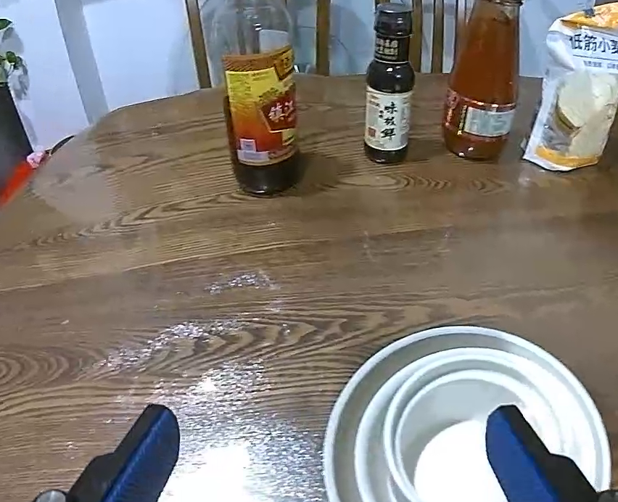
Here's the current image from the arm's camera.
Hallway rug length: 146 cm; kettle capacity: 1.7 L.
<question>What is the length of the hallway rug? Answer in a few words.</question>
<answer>146 cm</answer>
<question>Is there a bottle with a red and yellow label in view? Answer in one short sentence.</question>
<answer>Yes, there is a bottle with a red and yellow label.</answer>
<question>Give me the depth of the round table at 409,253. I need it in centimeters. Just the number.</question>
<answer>33.2</answer>
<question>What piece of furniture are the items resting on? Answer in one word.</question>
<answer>Table</answer>
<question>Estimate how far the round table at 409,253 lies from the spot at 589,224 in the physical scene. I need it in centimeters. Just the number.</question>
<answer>18.4</answer>
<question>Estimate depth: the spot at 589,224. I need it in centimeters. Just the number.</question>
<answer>35.2</answer>
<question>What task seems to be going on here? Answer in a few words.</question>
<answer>Nesting or handling round metal bowls</answer>
